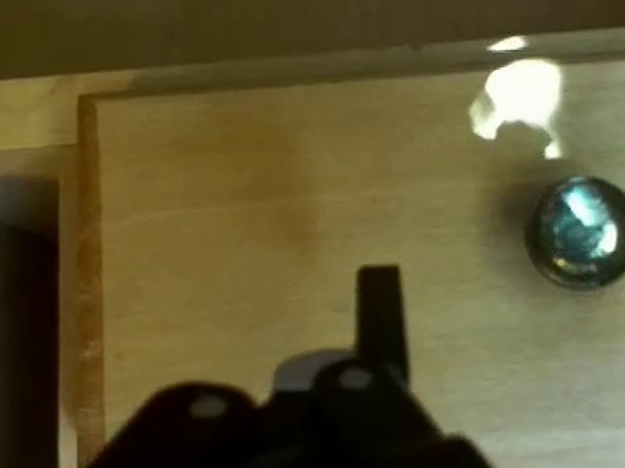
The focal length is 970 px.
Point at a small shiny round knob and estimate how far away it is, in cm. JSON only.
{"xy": [586, 220], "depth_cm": 18.4}
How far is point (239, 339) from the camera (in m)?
0.198
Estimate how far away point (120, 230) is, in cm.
20.5
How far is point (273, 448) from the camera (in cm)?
11.7
